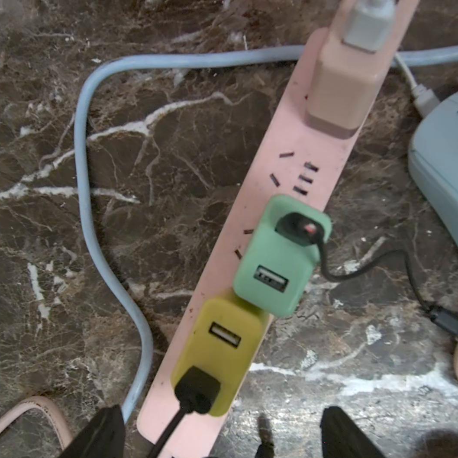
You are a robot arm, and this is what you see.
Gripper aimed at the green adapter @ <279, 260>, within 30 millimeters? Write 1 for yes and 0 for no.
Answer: 0
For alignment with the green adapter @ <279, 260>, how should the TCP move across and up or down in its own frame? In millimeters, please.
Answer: The alignment correction needed for the green adapter @ <279, 260> in the gripper's frame is 22 millimeters to the right and 39 millimeters up.
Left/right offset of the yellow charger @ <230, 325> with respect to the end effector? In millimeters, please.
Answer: 4 millimeters to the right to line up with the yellow charger @ <230, 325>.
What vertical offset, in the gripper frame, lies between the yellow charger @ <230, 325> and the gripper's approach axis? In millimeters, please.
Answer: 18 millimeters up.
